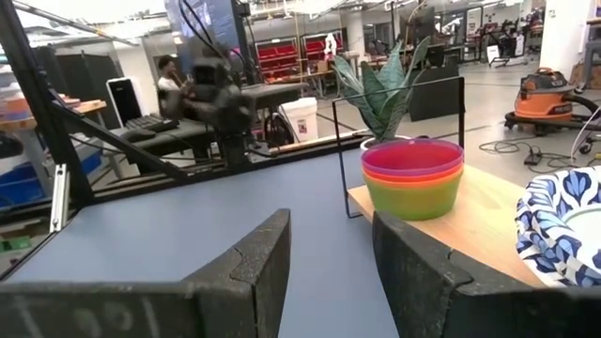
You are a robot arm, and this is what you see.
Input: left or right of the gripper, the green bowl at pixel (418, 203)?
Output: Going by the photo, right.
Input: left or right of the gripper, the potted plant at pixel (382, 107)?
Output: Going by the photo, right.
Input: left or right of the gripper, the patterned bowl at pixel (558, 220)?
Output: Going by the photo, right.
Input: What is the depth gap between the gripper fingertips and the patterned bowl at pixel (558, 220), along the approach direction only?
Output: 100mm in the pointing direction.
Input: How much does the wrist need to advance for the fingertips to be even with the green bowl at pixel (418, 203)?
Output: 213mm forward.
